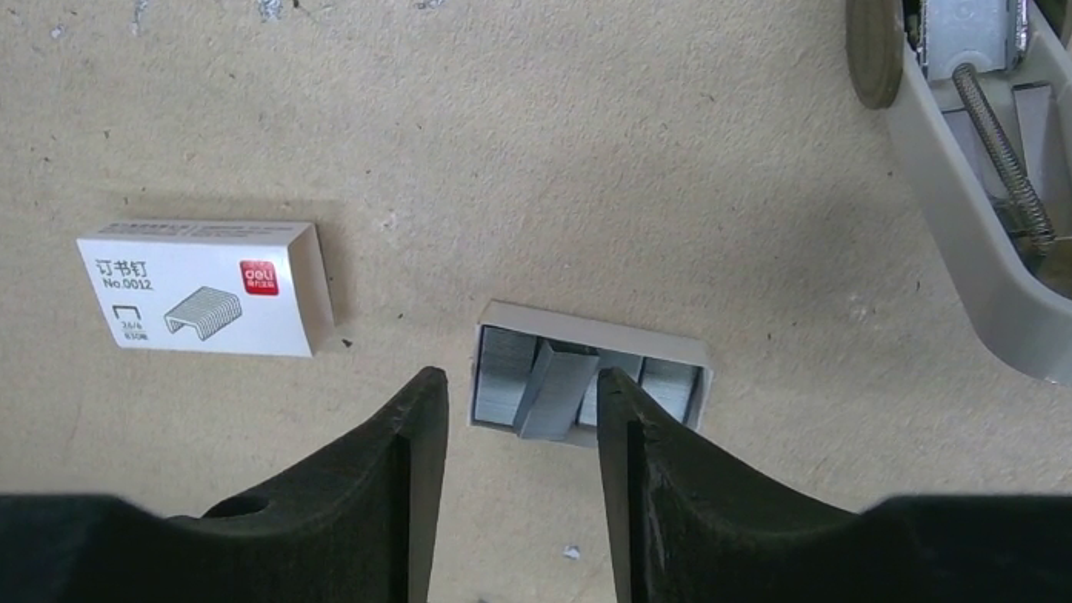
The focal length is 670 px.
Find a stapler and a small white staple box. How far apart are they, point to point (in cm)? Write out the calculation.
Stapler: pixel (1009, 262), depth ≈ 8.3 cm
Small white staple box: pixel (203, 291), depth ≈ 15.8 cm
Offset in the image plane ≈ 13.8 cm
Depth offset = 15.8 − 8.3 = 7.5 cm
Total distance = √(offset in the image plane² + depth offset²) = √(13.8² + 7.5²) = 15.7 cm
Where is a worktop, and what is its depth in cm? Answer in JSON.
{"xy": [605, 117], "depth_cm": 14.4}
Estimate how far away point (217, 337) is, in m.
0.164
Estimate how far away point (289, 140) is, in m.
0.156
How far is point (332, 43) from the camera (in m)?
0.145
